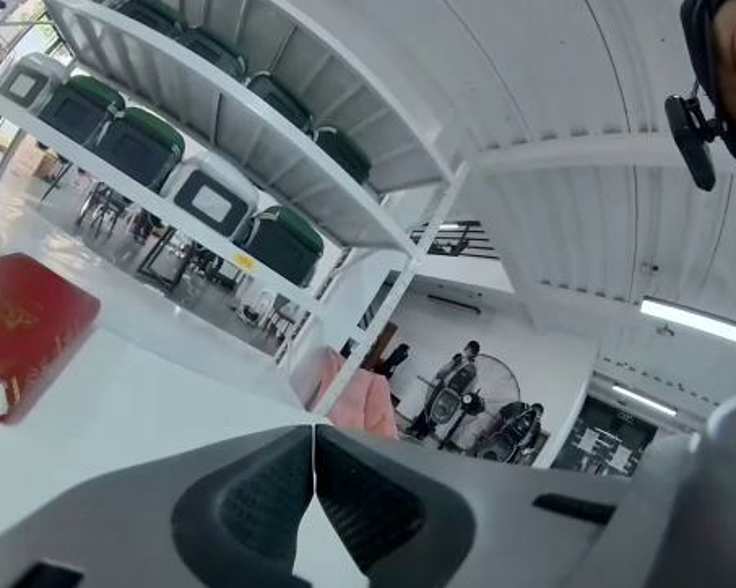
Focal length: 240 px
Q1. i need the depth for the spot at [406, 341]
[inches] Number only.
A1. 226.5

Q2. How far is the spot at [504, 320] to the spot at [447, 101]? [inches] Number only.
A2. 158.1

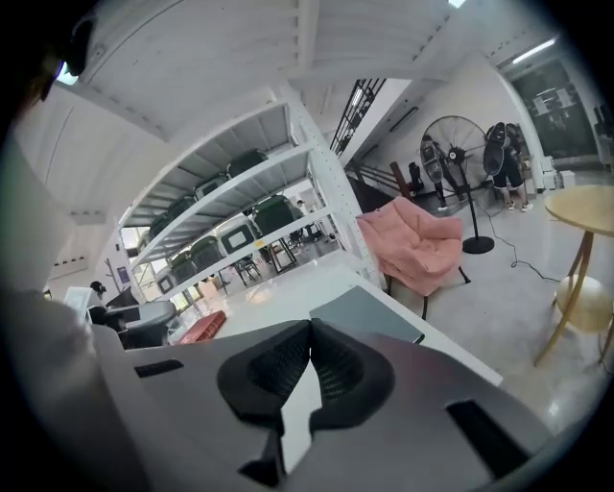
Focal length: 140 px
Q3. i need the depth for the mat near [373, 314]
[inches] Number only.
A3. 10.6

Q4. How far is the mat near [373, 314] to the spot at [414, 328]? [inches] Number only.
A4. 3.5

